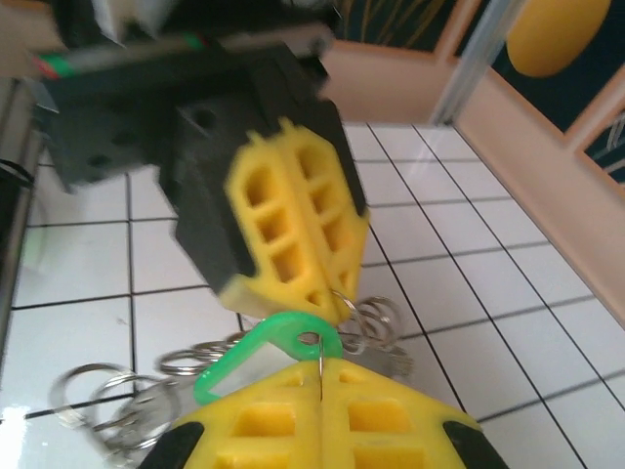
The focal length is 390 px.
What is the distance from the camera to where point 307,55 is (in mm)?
142

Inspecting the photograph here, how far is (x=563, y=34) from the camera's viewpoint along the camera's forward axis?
0.60 meters

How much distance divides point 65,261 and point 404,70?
25.46 inches

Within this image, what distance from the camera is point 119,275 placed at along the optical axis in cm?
39.3

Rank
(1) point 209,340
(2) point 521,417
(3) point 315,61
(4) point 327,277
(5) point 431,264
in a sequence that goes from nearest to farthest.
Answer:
1. (4) point 327,277
2. (3) point 315,61
3. (1) point 209,340
4. (2) point 521,417
5. (5) point 431,264

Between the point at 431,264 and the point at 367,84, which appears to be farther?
the point at 367,84

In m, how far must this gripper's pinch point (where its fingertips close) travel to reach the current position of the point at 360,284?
0.37

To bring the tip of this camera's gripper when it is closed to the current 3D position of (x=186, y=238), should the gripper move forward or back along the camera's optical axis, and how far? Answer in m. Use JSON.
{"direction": "forward", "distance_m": 0.037}

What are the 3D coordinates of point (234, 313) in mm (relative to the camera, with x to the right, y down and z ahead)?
(-79, 76, 395)

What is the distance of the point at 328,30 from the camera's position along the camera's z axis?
0.456 feet

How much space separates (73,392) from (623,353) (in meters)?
0.62

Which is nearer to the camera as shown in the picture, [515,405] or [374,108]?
[515,405]

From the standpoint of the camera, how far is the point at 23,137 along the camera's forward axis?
48.4 centimetres

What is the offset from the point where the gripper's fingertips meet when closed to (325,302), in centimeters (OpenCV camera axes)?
(0.2, -1.5, 2.5)

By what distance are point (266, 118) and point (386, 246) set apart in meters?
0.42

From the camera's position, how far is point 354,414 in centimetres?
7.0

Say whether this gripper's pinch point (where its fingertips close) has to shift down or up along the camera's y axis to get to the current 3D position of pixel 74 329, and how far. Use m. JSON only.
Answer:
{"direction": "down", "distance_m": 0.048}

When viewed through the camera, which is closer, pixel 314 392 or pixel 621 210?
pixel 314 392

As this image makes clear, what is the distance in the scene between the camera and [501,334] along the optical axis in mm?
462

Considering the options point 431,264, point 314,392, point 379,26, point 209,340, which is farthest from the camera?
point 379,26

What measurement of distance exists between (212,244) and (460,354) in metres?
0.39

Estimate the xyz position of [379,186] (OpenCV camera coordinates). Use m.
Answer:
(0.103, -0.081, 0.594)

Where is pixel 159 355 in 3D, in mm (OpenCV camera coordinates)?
(-139, 106, 350)

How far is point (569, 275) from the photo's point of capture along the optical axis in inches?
22.19

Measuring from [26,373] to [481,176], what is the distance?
69.0cm

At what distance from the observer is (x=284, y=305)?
11.2 centimetres

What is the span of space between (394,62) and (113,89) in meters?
0.71
